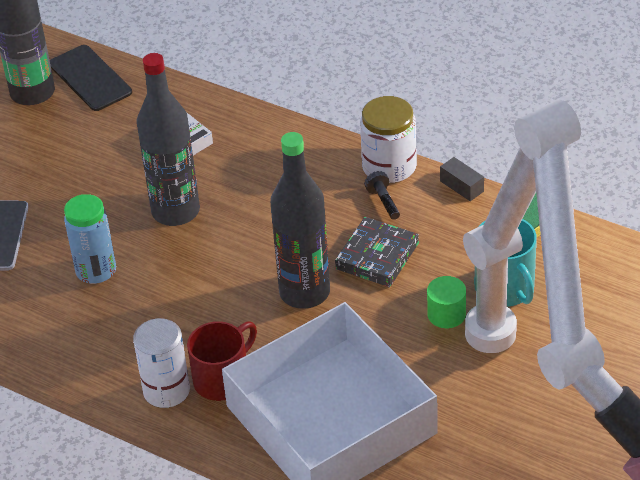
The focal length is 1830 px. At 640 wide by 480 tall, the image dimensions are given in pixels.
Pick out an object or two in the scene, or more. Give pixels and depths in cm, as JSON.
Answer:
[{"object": "cylinder", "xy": [446, 302], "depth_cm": 261.3}, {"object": "bin", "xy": [330, 399], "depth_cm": 256.1}]

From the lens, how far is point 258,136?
9.699ft

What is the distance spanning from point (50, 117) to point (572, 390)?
100.6 centimetres

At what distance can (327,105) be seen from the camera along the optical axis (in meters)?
4.183

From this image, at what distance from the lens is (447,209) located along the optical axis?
2818 mm

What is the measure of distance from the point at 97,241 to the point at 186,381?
0.268 metres

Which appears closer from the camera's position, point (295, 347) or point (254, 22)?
point (295, 347)

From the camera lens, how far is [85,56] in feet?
10.195

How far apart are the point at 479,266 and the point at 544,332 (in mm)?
200

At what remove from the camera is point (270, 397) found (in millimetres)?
2570

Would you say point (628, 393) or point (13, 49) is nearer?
point (628, 393)

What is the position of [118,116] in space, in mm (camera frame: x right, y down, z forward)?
(-330, -203, 3008)

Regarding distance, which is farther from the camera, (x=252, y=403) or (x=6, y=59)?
(x=6, y=59)

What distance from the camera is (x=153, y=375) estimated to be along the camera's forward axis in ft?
8.255

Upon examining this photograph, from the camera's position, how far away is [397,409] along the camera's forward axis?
2.543 m

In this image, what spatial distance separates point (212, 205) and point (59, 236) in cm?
24.0

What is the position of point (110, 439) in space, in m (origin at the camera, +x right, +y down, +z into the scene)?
(-0.404, 0.384, 3.534)

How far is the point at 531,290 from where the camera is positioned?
260.4cm
